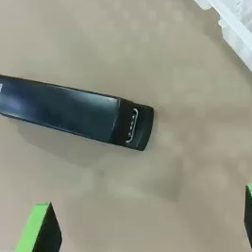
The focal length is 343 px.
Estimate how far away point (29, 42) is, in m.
0.279
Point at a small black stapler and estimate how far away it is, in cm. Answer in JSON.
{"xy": [68, 112], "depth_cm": 20.7}
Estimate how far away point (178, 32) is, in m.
0.250
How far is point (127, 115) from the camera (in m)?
0.202
